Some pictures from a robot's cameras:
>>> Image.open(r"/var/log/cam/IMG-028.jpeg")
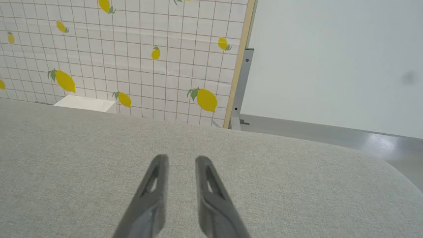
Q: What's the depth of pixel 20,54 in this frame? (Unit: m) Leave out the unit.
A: 0.886
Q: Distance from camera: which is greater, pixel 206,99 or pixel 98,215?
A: pixel 206,99
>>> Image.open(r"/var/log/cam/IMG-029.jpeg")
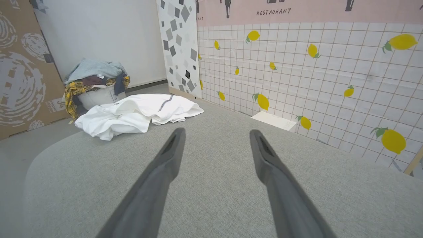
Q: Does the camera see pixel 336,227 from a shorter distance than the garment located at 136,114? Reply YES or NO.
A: YES
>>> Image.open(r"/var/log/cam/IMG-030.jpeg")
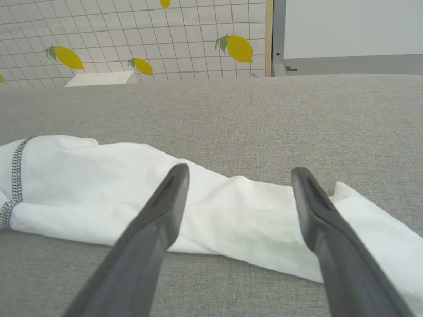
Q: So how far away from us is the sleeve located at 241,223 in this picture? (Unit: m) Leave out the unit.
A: 0.181
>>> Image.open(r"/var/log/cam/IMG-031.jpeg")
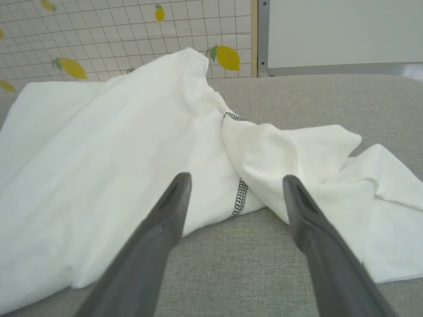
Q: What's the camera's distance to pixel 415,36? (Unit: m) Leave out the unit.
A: 0.811
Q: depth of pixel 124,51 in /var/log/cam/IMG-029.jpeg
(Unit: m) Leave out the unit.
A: 1.682
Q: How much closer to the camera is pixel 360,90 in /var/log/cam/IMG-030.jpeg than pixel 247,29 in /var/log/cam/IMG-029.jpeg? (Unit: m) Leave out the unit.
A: 0.576
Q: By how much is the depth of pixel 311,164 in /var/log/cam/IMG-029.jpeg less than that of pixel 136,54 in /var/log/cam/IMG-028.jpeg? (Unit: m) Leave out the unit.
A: 0.583
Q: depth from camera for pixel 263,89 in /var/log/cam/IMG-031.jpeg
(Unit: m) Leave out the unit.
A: 0.323
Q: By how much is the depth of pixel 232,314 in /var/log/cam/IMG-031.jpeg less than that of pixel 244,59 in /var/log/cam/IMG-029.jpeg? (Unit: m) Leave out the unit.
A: 0.836
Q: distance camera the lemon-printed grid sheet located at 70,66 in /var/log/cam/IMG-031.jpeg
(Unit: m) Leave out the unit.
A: 0.891
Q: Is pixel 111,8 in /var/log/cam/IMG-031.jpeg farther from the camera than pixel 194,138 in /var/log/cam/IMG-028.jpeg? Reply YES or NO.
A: YES
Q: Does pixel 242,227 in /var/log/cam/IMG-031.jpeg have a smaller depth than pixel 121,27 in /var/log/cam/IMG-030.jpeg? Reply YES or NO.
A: YES
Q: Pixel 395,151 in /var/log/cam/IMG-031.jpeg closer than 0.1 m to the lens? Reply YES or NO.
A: NO
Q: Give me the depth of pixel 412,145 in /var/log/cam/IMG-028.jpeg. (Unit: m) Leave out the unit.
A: 1.214
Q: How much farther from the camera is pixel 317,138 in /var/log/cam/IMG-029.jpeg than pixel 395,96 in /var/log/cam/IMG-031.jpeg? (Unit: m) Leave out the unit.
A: 0.533
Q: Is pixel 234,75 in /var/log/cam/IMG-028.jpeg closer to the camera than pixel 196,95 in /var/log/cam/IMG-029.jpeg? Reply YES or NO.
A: YES
